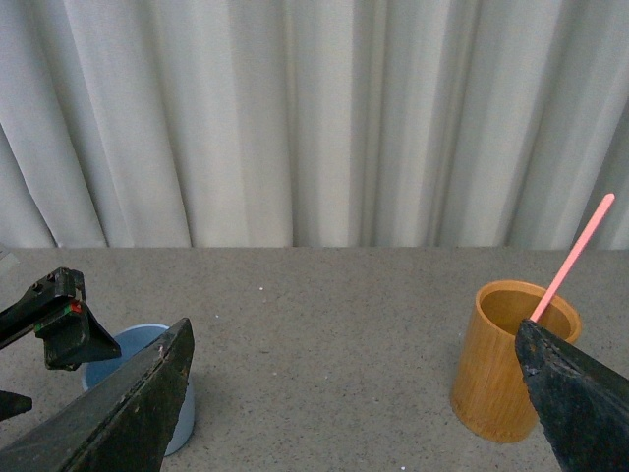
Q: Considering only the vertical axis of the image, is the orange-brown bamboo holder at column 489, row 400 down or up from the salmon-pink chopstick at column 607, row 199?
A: down
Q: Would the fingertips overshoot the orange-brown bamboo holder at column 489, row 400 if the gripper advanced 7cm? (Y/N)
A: N
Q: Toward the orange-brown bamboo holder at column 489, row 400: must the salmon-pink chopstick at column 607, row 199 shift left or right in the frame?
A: left
